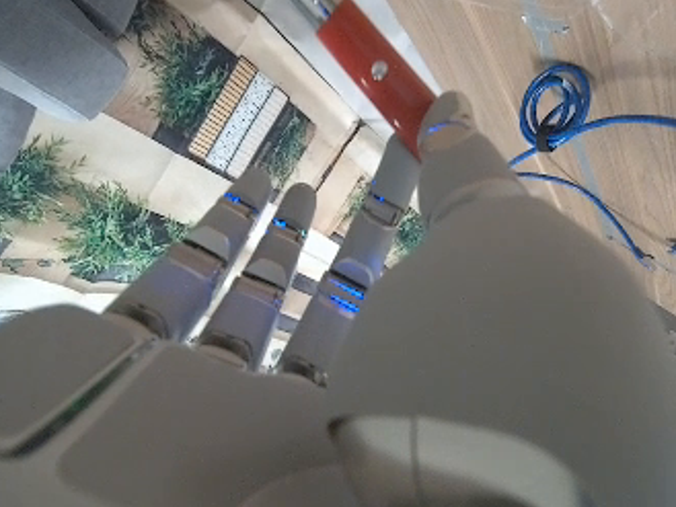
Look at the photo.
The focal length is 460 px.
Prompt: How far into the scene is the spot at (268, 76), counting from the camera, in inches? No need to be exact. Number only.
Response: 24

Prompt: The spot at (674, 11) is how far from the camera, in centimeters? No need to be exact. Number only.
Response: 30

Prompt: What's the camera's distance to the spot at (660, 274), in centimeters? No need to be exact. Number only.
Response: 73

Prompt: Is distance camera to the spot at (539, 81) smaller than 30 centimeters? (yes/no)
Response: no

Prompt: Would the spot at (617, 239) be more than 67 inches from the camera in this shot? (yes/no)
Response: no

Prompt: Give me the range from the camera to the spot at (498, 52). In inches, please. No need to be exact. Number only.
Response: 21

